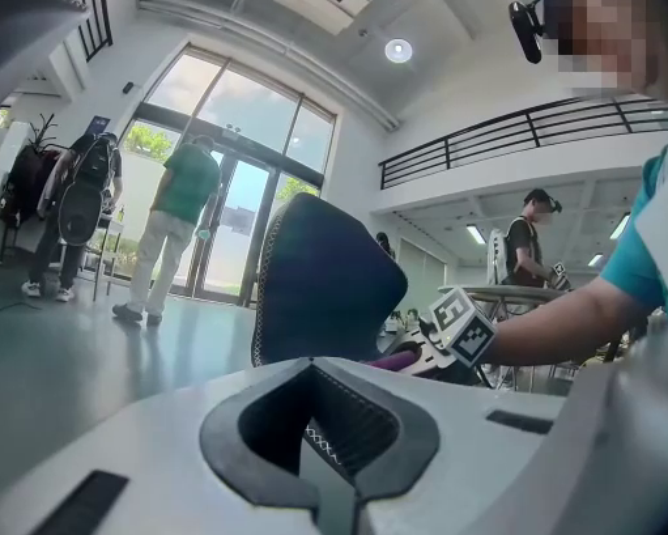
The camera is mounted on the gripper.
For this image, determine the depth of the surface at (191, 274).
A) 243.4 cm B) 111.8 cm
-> A) 243.4 cm
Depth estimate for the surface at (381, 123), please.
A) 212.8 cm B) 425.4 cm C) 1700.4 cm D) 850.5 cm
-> B) 425.4 cm
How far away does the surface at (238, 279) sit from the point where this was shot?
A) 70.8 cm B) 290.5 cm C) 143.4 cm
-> B) 290.5 cm
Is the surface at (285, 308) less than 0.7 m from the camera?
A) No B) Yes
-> B) Yes
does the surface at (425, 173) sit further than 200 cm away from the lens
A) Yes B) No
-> A) Yes
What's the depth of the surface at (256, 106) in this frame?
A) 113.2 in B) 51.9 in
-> A) 113.2 in
